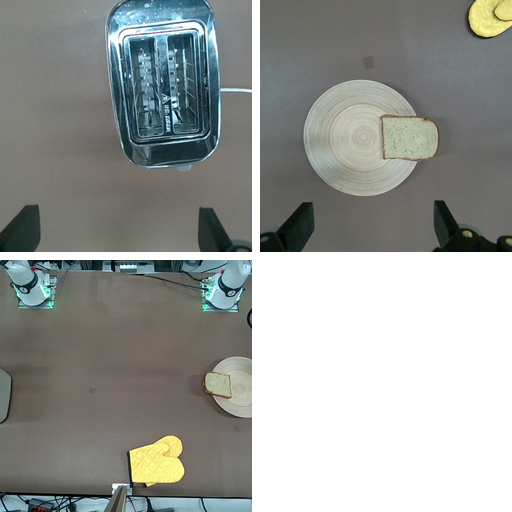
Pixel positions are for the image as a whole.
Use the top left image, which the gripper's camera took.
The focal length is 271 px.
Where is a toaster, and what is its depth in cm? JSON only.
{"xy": [162, 107], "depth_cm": 38.7}
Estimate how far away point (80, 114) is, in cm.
58.0
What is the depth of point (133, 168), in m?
0.608
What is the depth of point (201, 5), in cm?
35.7
